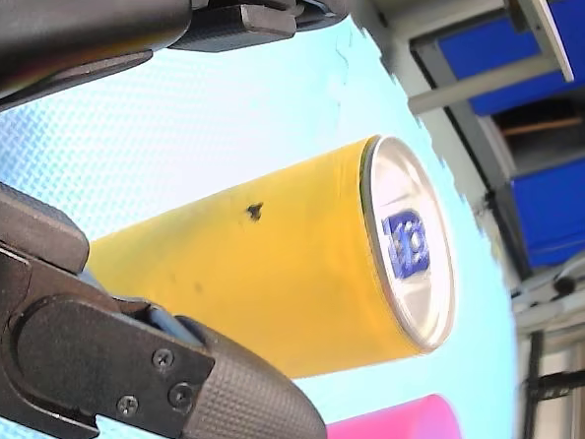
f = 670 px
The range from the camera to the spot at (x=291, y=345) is 6.9 inches.
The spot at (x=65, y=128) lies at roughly 10.3 inches from the camera.
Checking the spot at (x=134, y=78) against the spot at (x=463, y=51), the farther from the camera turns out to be the spot at (x=463, y=51).
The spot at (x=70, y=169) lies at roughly 10.2 inches from the camera.
